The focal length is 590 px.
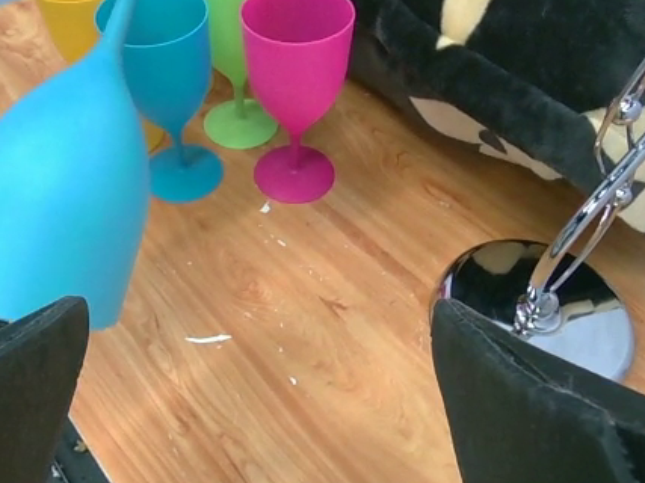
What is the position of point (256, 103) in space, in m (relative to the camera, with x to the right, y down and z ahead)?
(-0.069, -0.144, 0.606)

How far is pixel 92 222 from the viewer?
0.227m

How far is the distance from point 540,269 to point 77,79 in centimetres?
27.8

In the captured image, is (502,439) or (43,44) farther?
(43,44)

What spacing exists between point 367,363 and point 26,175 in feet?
0.945

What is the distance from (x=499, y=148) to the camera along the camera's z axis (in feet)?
1.614

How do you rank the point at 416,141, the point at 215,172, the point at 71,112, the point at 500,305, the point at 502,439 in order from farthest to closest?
the point at 416,141 > the point at 215,172 > the point at 500,305 > the point at 71,112 > the point at 502,439

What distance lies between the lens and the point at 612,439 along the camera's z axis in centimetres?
7.2

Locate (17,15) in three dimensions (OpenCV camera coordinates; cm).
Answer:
(-37.7, -28.0, 69.5)

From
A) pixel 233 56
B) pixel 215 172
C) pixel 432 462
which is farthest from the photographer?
pixel 215 172

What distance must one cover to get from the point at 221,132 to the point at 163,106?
143 millimetres

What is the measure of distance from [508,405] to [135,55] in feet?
1.197

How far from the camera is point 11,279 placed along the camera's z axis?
0.215 meters

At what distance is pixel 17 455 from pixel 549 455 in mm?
93

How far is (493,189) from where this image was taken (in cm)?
55.1

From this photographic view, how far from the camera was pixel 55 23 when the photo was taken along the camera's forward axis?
1.429ft

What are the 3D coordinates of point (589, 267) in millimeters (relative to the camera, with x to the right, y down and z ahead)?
(209, 20, 473)

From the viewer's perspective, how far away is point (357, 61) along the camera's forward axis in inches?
23.11

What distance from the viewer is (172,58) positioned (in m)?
0.401

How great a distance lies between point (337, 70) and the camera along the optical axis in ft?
1.420

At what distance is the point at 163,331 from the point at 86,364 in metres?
0.060
